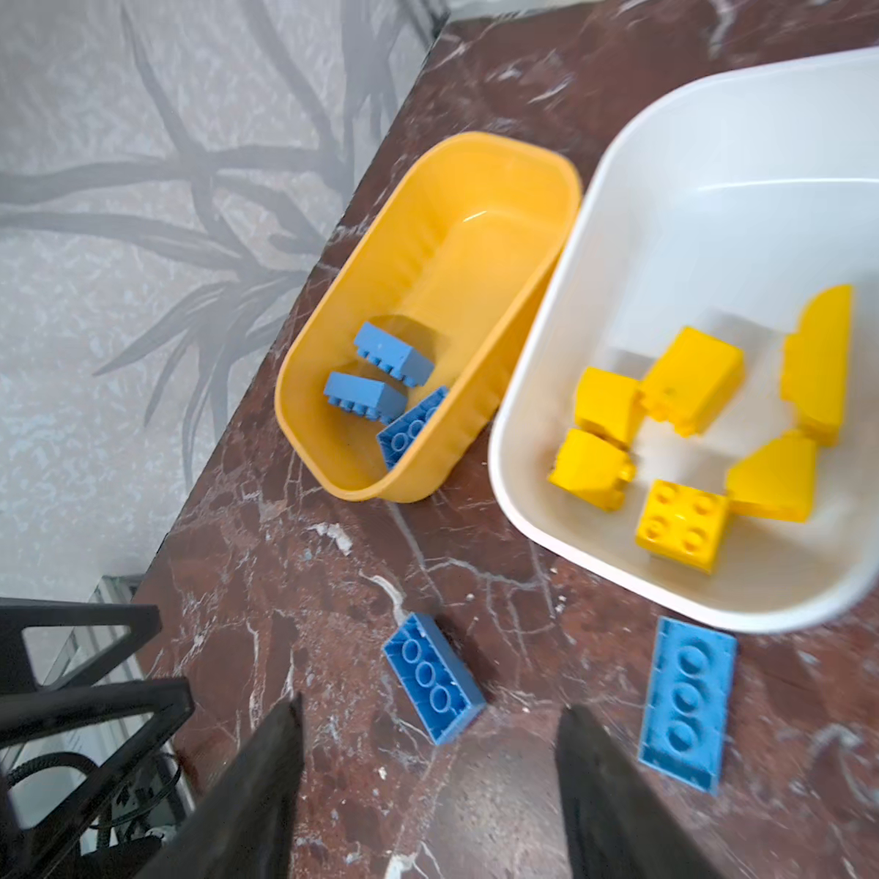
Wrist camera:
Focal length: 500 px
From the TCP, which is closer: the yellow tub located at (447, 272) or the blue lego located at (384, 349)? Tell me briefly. the blue lego
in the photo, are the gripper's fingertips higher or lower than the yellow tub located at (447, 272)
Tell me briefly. In the photo, the gripper's fingertips appear lower than the yellow tub located at (447, 272).
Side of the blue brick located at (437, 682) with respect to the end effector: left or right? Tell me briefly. Looks like right.
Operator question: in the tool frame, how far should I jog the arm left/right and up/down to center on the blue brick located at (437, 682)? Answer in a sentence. Move the gripper 1.2 cm to the right and 16.4 cm down.
